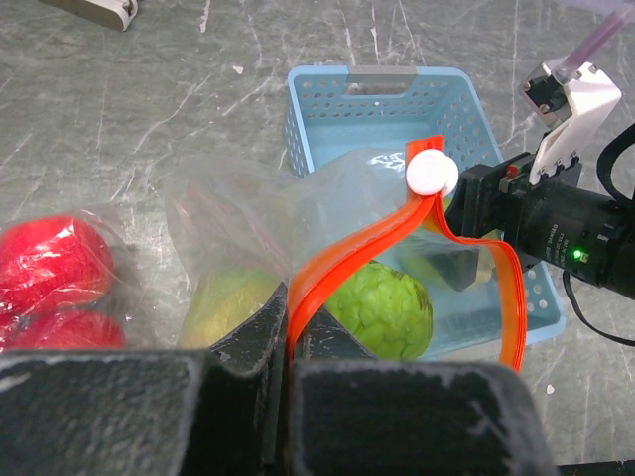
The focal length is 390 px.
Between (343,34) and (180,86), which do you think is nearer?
(180,86)

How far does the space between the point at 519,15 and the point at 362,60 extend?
0.327 meters

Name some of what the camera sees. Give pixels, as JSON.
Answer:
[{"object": "limp bag", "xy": [233, 213]}]

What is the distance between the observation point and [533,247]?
0.274 meters

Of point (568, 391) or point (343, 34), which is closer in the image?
point (568, 391)

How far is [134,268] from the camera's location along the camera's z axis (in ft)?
1.157

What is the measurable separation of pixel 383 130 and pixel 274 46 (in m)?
0.172

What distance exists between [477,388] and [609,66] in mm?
831

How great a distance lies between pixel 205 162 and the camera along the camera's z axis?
0.397 meters

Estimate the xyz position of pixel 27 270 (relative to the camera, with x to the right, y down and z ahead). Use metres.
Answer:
(-0.200, 0.020, 0.266)

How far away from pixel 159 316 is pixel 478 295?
315 mm

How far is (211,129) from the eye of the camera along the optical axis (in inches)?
16.53

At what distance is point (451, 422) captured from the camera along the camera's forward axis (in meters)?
0.038

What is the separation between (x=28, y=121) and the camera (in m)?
0.373

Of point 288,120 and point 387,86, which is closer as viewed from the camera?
point 288,120

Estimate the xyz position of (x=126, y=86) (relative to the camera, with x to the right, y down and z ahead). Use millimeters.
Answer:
(-203, -165, 412)

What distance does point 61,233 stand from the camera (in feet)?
0.908

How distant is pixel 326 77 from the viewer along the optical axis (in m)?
0.381
